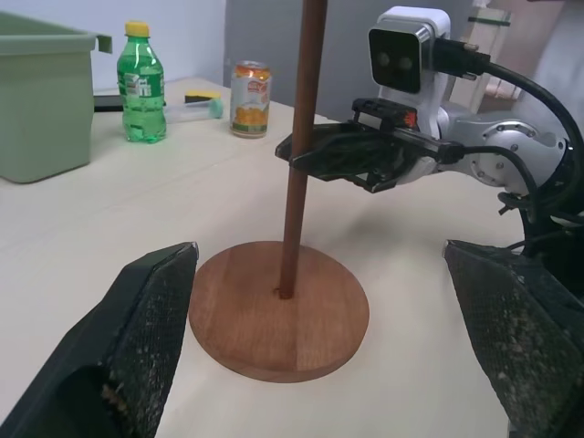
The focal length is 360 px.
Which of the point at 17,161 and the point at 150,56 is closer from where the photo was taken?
the point at 17,161

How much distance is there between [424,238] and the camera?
1.276 feet

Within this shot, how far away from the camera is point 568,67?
26.94 inches

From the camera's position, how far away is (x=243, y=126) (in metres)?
0.571

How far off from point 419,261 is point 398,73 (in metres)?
0.187

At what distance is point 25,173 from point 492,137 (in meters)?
0.452

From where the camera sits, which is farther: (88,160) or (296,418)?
(88,160)

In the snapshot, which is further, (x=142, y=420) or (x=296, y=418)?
(x=296, y=418)

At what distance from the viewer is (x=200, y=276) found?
285 millimetres

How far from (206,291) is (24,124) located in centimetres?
26.9

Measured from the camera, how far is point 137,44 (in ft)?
1.515

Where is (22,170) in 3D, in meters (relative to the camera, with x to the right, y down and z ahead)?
(-0.286, -0.055, 0.379)

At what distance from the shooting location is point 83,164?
0.437 metres

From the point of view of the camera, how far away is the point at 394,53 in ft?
0.752

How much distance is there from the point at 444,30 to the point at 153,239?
0.284 meters

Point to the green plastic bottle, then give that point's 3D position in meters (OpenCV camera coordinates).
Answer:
(140, 86), at (-0.200, -0.180, 0.474)

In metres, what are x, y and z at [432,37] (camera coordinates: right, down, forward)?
(0.085, -0.112, 0.216)

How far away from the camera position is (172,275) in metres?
0.084
